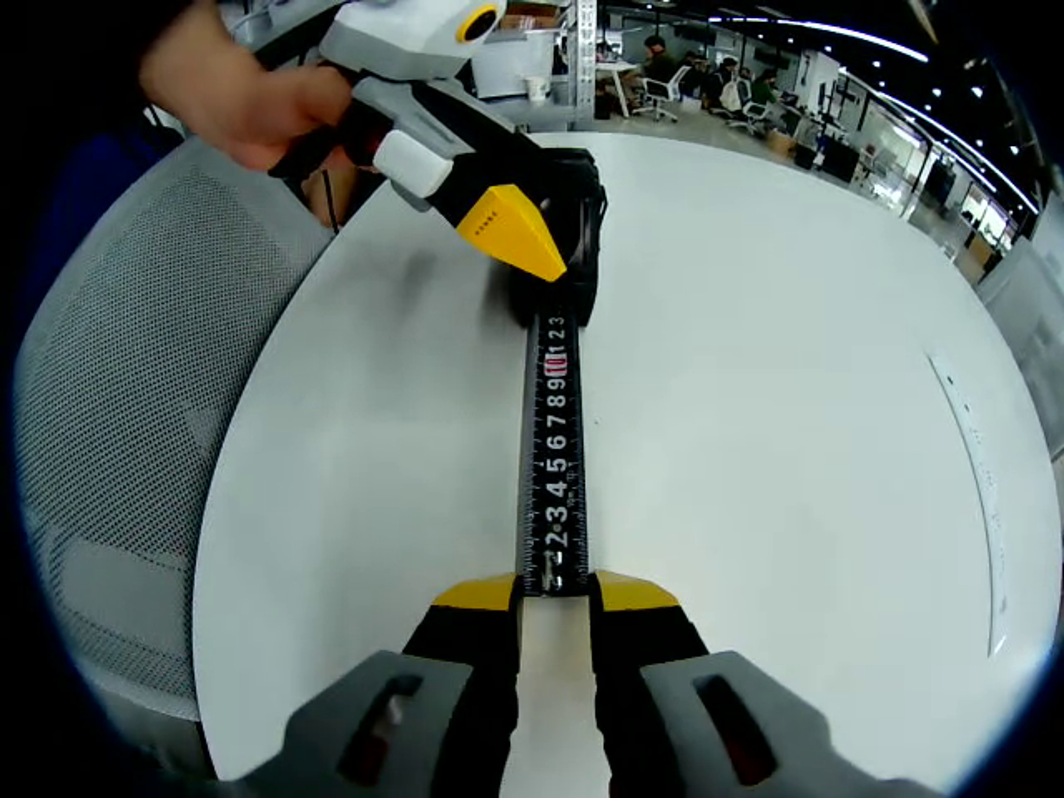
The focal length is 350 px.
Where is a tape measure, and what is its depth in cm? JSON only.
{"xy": [552, 527], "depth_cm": 12.0}
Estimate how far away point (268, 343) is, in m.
0.205
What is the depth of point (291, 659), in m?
0.102
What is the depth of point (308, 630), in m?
0.111
